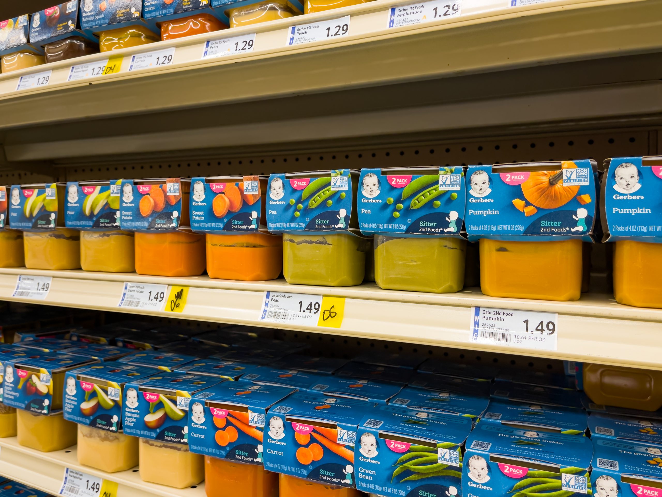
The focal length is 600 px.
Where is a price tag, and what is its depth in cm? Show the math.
Position in the image: (514, 328)
Edges: (471, 324), (558, 332)
Size in pixels = √((558 − 471)² + (332 − 324)²) = 87 px
Physical size ≈ 4.9 cm
Depth = focal length × physical size / size in pixels = 600 × 4.9 / 87 = 33.8 cm
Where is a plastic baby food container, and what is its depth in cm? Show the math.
Position in the image: (531, 226)
Edges: (528, 297), (535, 162)
Size in pixels = √((535 − 528)² + (297 − 162)²) = 135 px
Physical size ≈ 7.8 cm
Depth = focal length × physical size / size in pixels = 600 × 7.8 / 135 = 34.7 cm
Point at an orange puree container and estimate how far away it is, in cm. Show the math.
Position in the image: (244, 256)
Edges: (207, 256), (282, 257)
Size in pixels = √((282 − 207)² + (257 − 256)²) = 75 px
Physical size ≈ 5.5 cm
Depth = focal length × physical size / size in pixels = 600 × 5.5 / 75 = 44.0 cm
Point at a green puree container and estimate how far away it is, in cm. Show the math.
Position in the image: (420, 264)
Edges: (375, 262), (464, 265)
Size in pixels = √((464 − 375)² + (265 − 262)²) = 89 px
Physical size ≈ 5.7 cm
Depth = focal length × physical size / size in pixels = 600 × 5.7 / 89 = 38.4 cm
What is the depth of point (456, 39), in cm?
35.4
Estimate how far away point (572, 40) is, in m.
0.33
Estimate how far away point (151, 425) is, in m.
0.44
